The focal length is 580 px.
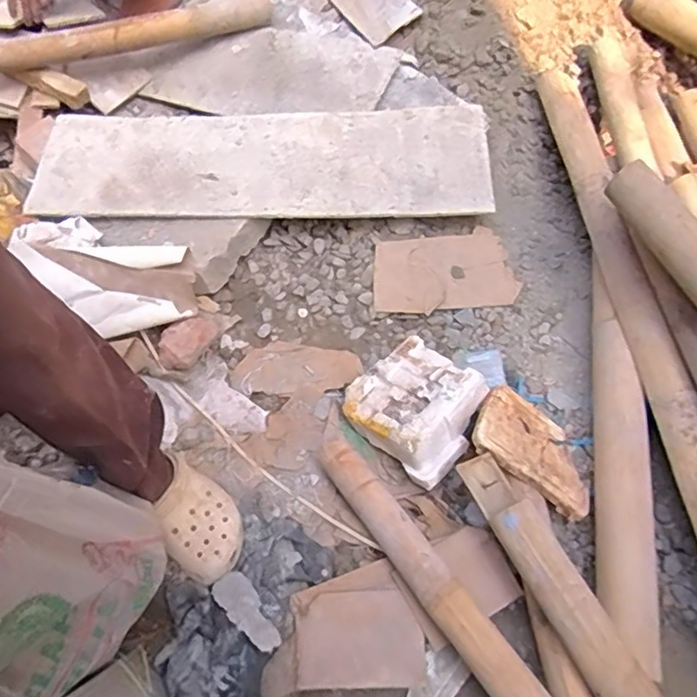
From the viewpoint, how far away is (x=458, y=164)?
1.038 metres

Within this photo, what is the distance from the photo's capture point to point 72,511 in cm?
51.2

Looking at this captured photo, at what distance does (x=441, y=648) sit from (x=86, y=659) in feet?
1.341

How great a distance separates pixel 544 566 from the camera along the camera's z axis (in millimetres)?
662

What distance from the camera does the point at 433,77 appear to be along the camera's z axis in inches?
44.27

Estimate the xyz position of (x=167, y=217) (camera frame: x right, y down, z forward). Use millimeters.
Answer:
(-312, -226, 1003)

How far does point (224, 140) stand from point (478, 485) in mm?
771

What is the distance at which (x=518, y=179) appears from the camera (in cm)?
107.5

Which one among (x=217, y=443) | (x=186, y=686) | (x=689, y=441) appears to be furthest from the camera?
(x=217, y=443)

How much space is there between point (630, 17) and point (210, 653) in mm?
1362

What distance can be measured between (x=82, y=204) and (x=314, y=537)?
68.2 centimetres

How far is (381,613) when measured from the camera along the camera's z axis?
29.61 inches

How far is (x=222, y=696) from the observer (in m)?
0.670

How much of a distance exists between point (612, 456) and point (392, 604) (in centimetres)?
35.7

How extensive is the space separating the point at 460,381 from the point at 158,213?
0.585m

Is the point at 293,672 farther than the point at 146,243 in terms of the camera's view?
No

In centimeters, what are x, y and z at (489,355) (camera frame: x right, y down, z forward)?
(22.7, 1.1, 93.6)

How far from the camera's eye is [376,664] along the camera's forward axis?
0.726m

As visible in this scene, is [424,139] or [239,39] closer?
[424,139]

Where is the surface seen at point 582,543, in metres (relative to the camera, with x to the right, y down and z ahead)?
(0.316, 0.264, 0.789)

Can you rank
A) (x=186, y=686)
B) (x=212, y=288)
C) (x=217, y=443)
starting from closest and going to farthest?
1. (x=186, y=686)
2. (x=217, y=443)
3. (x=212, y=288)

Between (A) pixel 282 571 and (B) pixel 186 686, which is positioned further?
(A) pixel 282 571

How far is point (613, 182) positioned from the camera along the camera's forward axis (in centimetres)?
85.7
